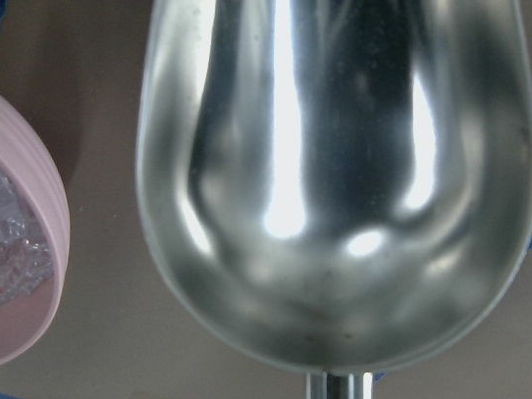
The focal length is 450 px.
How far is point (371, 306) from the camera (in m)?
0.114
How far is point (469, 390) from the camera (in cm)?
47.7
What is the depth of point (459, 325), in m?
0.116
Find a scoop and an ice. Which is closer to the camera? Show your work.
Scoop: pixel (338, 151), depth ≈ 13.0 cm
Ice: pixel (15, 259), depth ≈ 27.9 cm
Comparison: 13.0 < 27.9
Closer: scoop
